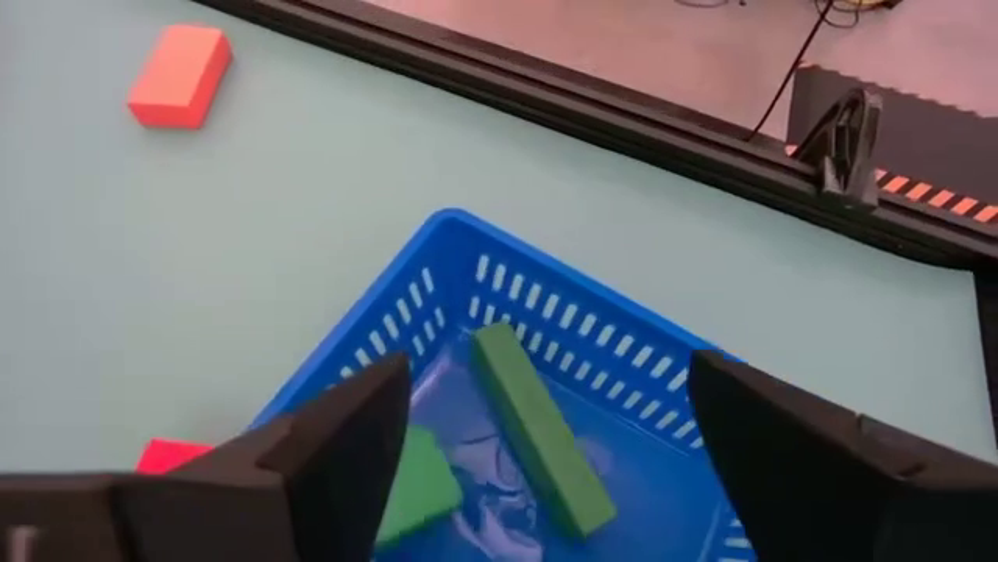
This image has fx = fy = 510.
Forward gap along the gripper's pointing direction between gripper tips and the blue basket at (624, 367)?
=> approx. 58 millimetres
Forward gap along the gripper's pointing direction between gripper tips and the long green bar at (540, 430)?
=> approx. 43 millimetres
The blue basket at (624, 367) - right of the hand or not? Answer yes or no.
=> yes
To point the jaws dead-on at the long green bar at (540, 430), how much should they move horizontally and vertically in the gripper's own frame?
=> 2 millimetres to the right / 48 millimetres down
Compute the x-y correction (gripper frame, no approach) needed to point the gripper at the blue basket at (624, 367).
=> 32 millimetres to the right / 33 millimetres down
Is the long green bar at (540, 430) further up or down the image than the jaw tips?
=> down
